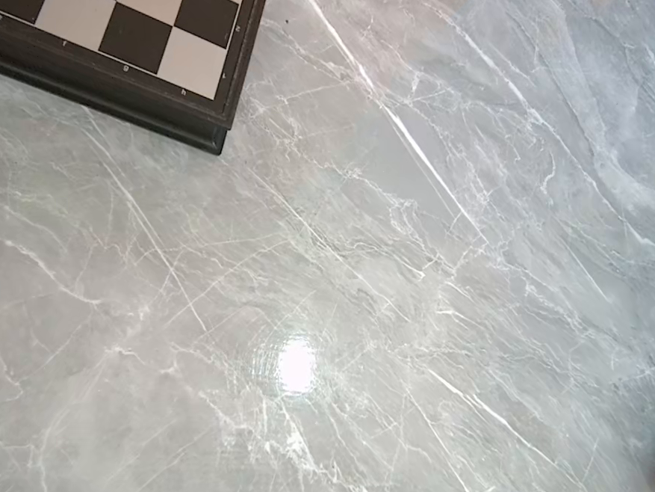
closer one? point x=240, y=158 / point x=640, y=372 point x=240, y=158
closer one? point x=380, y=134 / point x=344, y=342 point x=344, y=342
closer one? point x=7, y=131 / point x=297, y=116 point x=7, y=131
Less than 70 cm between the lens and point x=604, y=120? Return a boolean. true
